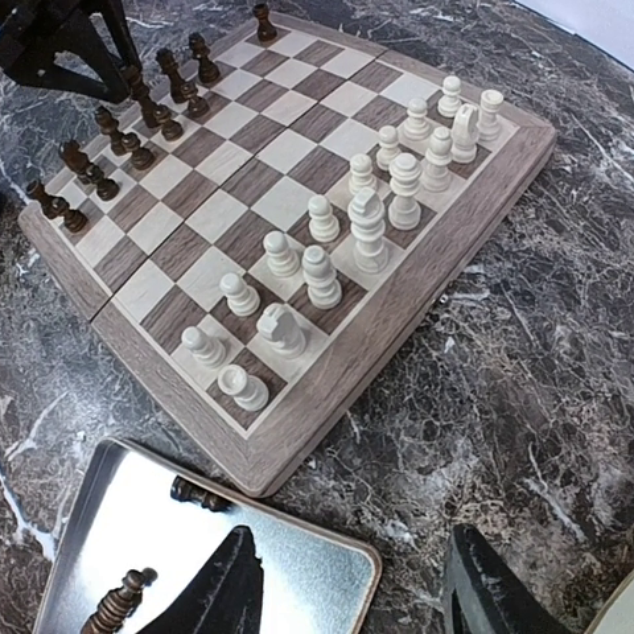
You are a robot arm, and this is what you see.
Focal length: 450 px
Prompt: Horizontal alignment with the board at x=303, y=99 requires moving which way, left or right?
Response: Left.

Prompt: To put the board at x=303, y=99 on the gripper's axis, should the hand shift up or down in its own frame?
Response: Up.

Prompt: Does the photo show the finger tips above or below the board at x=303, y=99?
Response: Below.

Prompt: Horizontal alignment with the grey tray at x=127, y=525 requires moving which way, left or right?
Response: Left.

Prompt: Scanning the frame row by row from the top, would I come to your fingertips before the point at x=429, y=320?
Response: No.

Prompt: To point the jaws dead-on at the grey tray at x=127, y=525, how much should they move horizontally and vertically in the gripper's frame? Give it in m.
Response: Left by 0.126 meters, then down by 0.109 meters.

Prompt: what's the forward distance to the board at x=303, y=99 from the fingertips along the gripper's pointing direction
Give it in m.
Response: 0.266 meters.

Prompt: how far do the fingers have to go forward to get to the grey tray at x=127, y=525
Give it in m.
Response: 0.081 meters.

